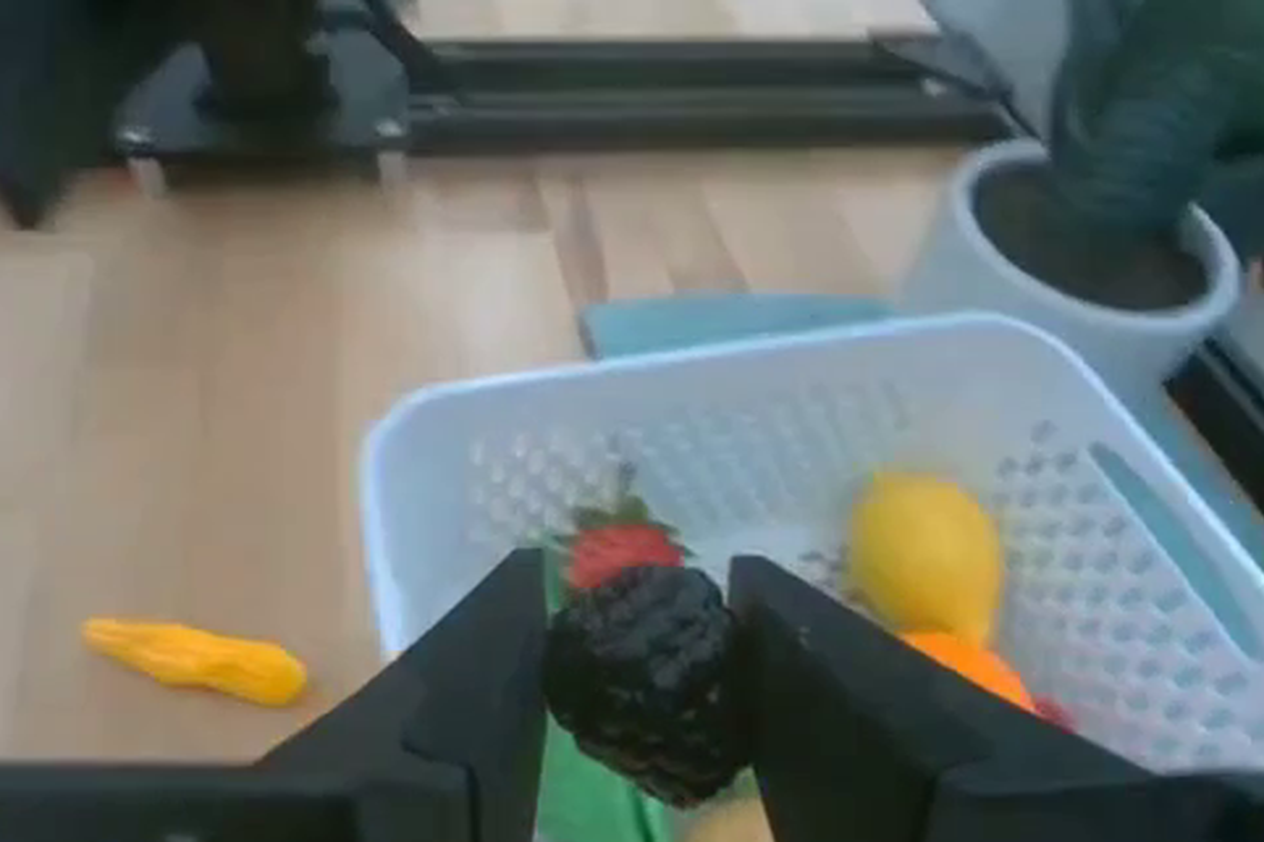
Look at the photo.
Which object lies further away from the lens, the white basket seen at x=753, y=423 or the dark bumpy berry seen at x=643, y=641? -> I'd go with the white basket.
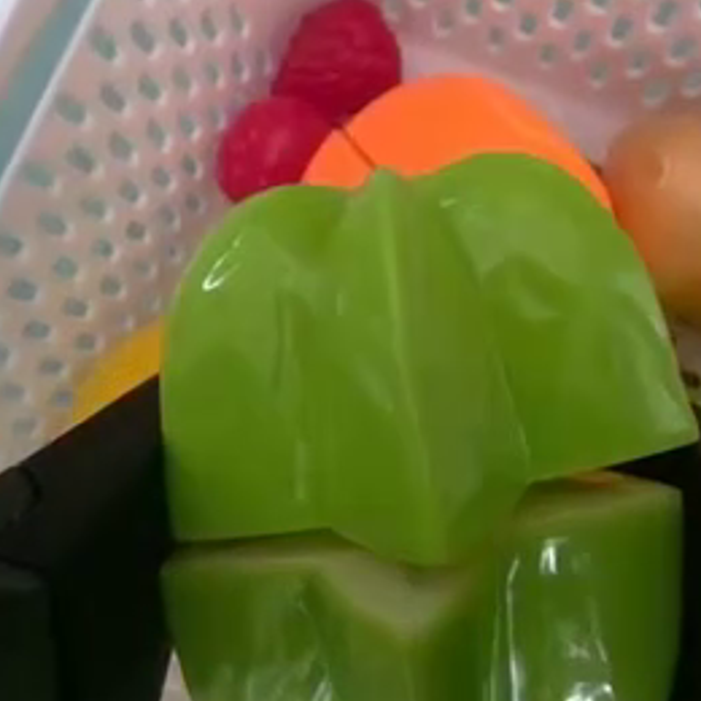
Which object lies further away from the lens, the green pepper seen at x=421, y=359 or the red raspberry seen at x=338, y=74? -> I'd go with the red raspberry.
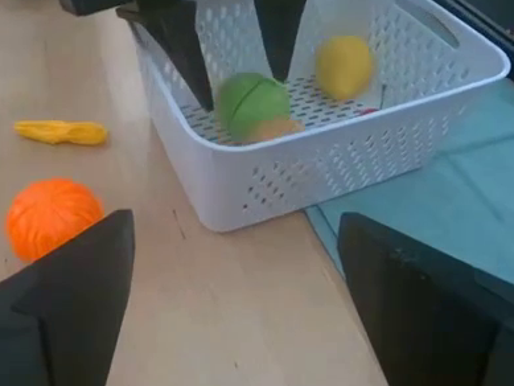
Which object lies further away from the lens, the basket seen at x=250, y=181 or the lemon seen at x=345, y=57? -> I'd go with the lemon.
